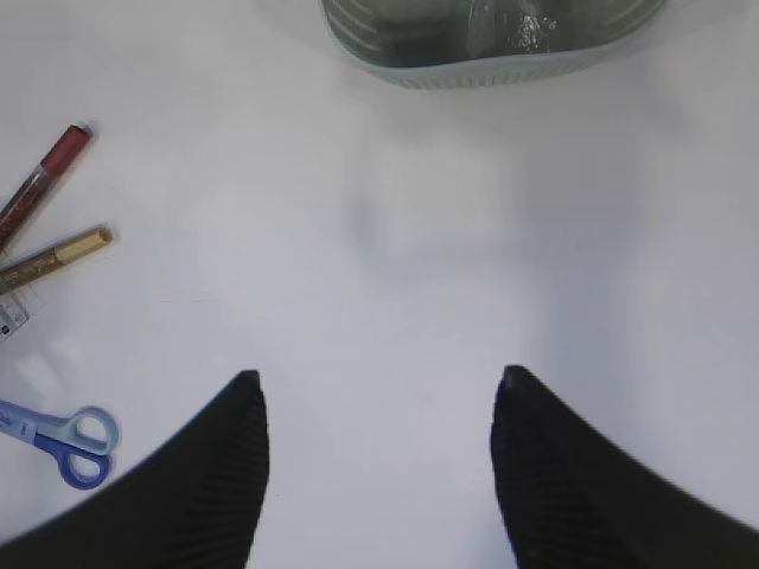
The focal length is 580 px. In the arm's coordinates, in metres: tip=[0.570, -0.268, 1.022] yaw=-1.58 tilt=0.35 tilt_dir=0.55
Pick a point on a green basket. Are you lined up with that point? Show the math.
Green basket: pixel (498, 48)
Spot straight below the gripper: (442, 257)
Offset right in the image ≈ 0.030 m
Offset up in the image ≈ 0.117 m
Image right, in the arm's axes = (cos(yaw), sin(yaw)) = (cos(-1.58), sin(-1.58)) = (-0.009, -1.000)
Image up, in the arm's axes = (-sin(yaw), cos(yaw)) = (1.000, -0.009)
Move = offset right · image right + offset up · image up = 0.030 · (-0.009, -1.000) + 0.117 · (1.000, -0.009) = (0.117, -0.031) m
Goal = tip + move = (0.570, -0.268) + (0.117, -0.031) = (0.687, -0.299) m
Length of the move = √(0.117² + (-0.031)²) = 0.121 m
Lined up (within 0.02 m)? 0.121 ≥ 0.02, so no
